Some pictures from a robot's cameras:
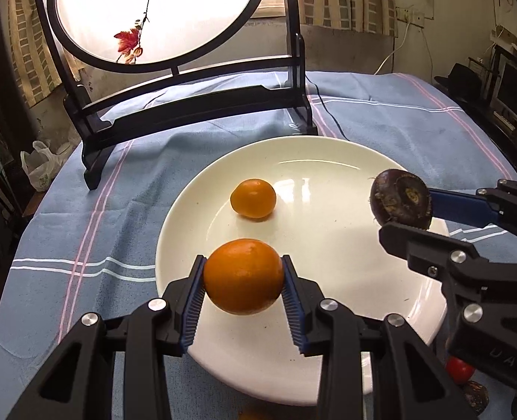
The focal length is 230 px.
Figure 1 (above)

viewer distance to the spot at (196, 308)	8.6 centimeters.
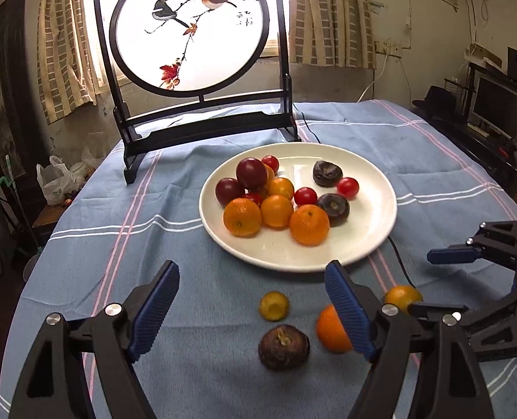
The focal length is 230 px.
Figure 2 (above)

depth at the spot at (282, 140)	47.1 centimeters.
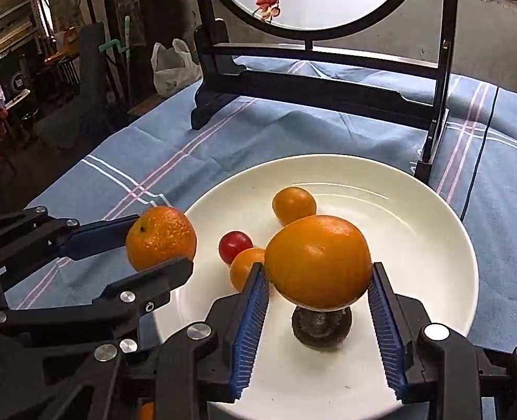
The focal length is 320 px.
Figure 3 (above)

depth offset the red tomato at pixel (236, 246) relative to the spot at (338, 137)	-13.0 centimeters.
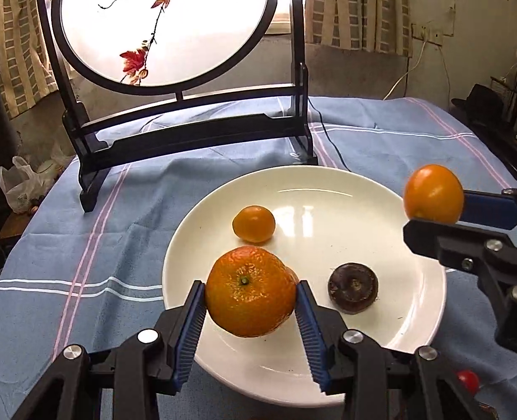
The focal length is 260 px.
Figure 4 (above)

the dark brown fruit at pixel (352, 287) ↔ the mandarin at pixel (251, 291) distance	12.2 centimeters.
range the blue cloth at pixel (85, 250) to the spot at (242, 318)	26.8 centimeters.
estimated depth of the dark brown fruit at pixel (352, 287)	19.1 centimeters.
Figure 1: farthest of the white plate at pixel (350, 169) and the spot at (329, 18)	The spot at (329, 18).
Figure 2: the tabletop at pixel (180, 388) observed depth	14.2 centimeters.
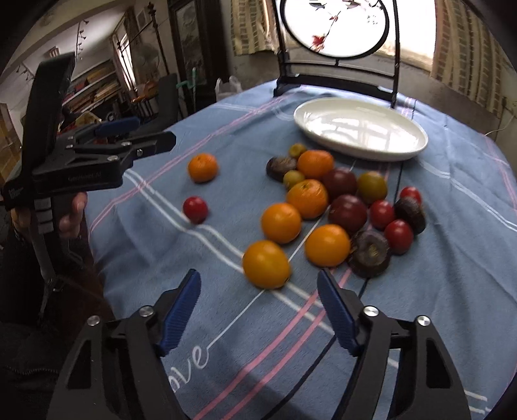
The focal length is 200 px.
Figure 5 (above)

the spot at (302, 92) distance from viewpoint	50.4 centimeters.
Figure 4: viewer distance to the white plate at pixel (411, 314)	17.8 centimeters.
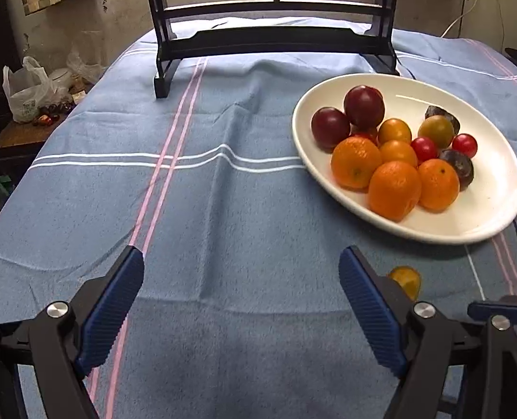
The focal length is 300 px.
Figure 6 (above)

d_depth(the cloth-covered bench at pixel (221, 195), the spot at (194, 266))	3.7 centimeters.
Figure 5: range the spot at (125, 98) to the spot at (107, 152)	483.5 centimeters.
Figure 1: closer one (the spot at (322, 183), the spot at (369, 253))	The spot at (369, 253).
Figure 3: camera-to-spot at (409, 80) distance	45.7 centimeters.
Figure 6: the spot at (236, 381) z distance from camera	15.7 centimeters.
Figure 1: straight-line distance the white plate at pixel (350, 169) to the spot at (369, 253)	10.0 centimeters.
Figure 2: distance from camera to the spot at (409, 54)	87.9 centimeters.
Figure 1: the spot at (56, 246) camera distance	21.0 centimeters.
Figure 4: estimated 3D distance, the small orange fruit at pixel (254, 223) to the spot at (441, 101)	128.7 centimeters.
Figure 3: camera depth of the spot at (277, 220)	30.5 centimeters.
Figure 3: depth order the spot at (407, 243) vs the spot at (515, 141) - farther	The spot at (515, 141).
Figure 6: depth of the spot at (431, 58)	46.0 centimeters.
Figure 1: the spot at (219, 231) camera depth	21.0 centimeters.
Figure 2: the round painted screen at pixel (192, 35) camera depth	31.3 centimeters.
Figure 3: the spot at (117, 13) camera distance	143.6 centimeters.
